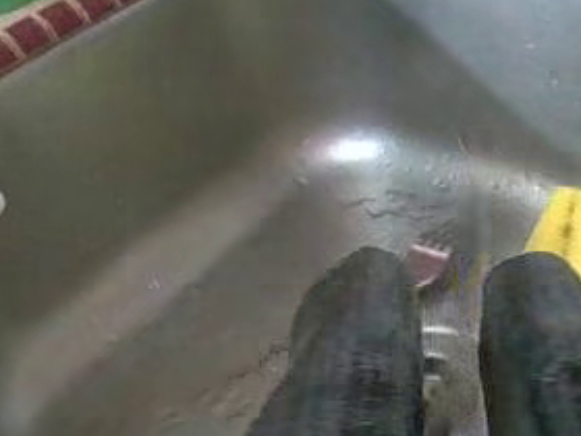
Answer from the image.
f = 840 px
Give me the depth of the thin metal utensil seen at (434, 262). Give it in mm. Answer: 450
Is it more than 600 mm from the camera to the spot at (63, 262)? Answer yes or no. Answer: no
For my depth test, please say which of the spot at (258, 123) and the spot at (183, 414) is the farther object. Answer: spot at (258, 123)
I need to know which is nearer the camera, the spot at (277, 426) or the spot at (7, 405). Answer: spot at (277, 426)
Can you measure the spot at (349, 356) to the thin metal utensil seen at (434, 262) (mm)? Answer: 382
